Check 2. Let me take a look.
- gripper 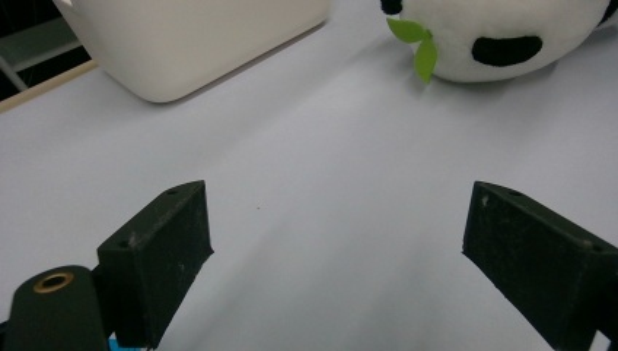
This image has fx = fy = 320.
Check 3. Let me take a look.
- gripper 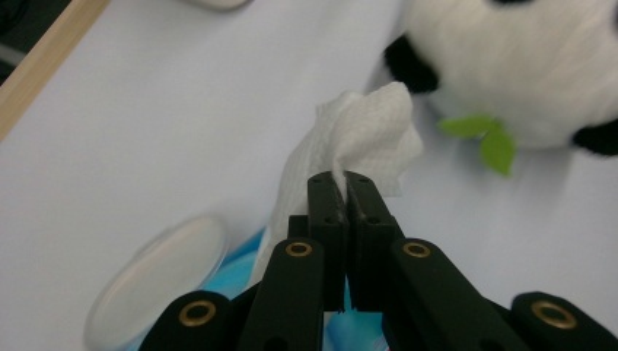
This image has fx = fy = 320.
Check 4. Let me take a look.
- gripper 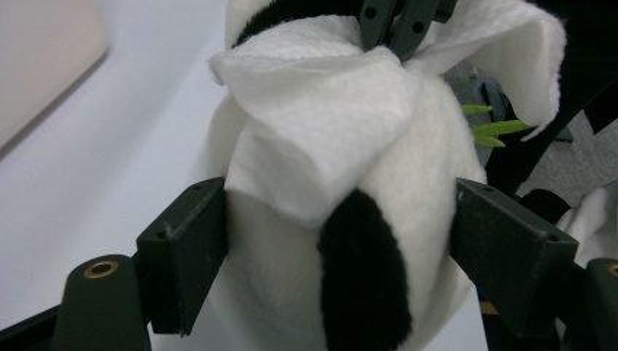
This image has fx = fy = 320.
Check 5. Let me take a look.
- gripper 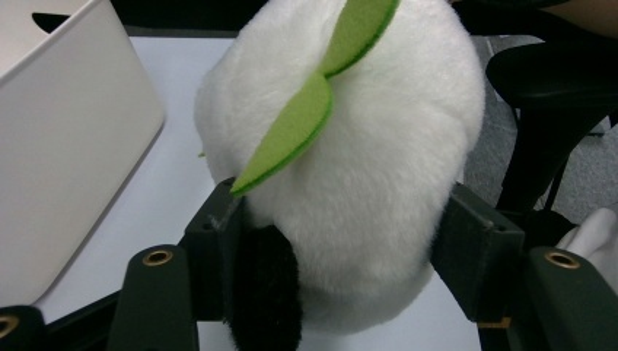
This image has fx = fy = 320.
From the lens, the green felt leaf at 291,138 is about 7.2 cm away.
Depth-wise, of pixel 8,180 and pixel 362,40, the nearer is pixel 362,40.
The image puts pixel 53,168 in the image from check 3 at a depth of 27.8 cm.
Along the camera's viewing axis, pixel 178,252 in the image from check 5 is 6.9 cm out.
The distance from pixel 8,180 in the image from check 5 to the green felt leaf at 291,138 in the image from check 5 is 23.7 cm.
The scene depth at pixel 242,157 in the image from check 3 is 24.8 cm.
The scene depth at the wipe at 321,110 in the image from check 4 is 8.8 cm.
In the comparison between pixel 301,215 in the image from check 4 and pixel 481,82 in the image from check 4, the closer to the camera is pixel 301,215 in the image from check 4.
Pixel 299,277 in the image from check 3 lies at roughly 6.3 cm from the camera.
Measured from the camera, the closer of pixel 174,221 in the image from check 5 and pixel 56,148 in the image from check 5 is pixel 56,148 in the image from check 5.
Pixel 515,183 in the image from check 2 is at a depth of 18.8 cm.
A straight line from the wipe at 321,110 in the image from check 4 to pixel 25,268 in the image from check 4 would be 20.6 cm long.
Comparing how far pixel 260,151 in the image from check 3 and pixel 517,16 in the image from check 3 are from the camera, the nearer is pixel 517,16 in the image from check 3.
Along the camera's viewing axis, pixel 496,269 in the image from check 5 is 7.1 cm out.
